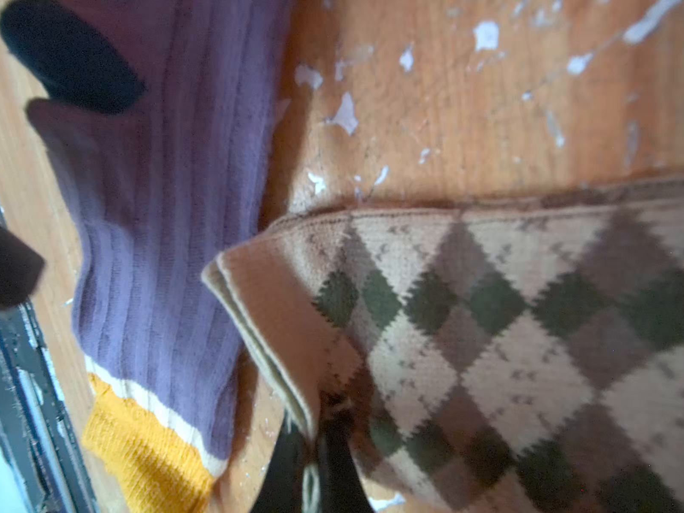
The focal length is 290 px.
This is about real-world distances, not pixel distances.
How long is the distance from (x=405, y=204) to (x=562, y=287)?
0.126ft

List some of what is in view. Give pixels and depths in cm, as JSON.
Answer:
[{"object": "beige argyle sock", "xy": [532, 332], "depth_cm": 7.2}]

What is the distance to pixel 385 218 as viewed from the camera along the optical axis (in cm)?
7.7

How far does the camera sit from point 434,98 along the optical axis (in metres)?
0.07

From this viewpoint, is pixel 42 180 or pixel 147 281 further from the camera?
pixel 42 180

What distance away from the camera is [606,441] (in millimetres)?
73

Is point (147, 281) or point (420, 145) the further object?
point (147, 281)

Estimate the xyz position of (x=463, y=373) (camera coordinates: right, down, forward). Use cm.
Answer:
(3.1, 2.8, 7.9)

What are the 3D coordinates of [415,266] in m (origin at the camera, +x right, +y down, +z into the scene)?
(0.018, 0.002, 0.076)

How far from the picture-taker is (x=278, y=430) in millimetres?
116

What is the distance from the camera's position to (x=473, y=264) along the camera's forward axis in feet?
0.24

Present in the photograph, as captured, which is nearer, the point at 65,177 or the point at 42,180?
the point at 65,177

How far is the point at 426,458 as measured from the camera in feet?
0.29

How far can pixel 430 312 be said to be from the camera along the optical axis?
0.256ft

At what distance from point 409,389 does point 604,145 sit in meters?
0.07

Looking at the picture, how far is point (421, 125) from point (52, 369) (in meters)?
0.26

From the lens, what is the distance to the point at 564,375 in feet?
0.24
